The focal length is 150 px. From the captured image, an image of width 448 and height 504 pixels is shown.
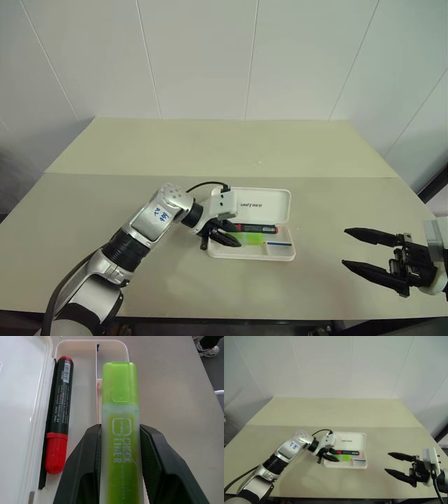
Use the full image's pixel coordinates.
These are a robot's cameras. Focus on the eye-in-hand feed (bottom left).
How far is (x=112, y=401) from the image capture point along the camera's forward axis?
0.09 m

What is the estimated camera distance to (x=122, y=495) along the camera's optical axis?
0.08 meters

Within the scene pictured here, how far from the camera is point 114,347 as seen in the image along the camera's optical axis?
19.8 centimetres

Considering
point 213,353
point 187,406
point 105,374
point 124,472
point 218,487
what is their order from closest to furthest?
point 124,472 → point 105,374 → point 218,487 → point 187,406 → point 213,353

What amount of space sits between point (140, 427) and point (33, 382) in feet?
0.36

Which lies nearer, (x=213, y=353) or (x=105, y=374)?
(x=105, y=374)

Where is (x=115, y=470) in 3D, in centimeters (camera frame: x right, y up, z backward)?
(0.2, -2.8, -8.0)

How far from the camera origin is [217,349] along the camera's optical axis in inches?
45.56

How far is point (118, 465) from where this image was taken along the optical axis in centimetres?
8.0

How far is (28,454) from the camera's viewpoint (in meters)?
0.12

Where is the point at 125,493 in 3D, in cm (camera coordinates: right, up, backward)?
(0.7, -4.0, -7.8)

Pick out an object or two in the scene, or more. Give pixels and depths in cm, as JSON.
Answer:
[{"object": "lime-green highlighter", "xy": [121, 421], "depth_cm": 8.8}, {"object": "red cap", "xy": [56, 453], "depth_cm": 12.9}]

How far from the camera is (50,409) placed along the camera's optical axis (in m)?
0.15

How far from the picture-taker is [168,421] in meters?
0.17

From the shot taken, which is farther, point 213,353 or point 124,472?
point 213,353

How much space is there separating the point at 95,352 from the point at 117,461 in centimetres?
16.7

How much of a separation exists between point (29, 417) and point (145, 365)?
0.16 metres

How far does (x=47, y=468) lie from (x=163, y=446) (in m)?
0.10
